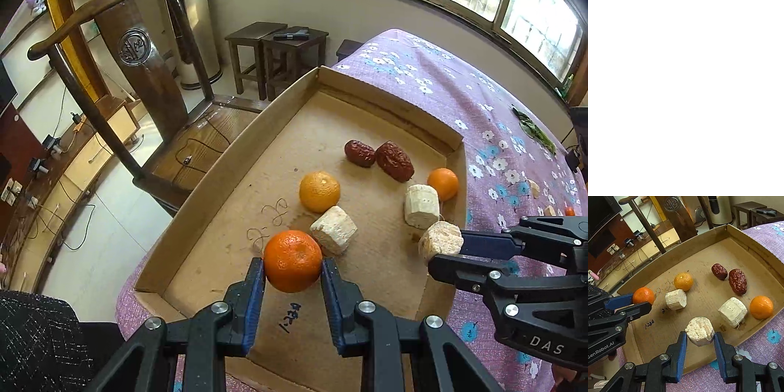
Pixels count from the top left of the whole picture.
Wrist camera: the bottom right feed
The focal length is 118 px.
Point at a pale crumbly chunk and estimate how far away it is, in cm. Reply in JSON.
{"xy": [700, 334], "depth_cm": 11.3}
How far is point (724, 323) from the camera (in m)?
0.176
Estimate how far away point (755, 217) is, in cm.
91.5
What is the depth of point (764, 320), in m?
0.146
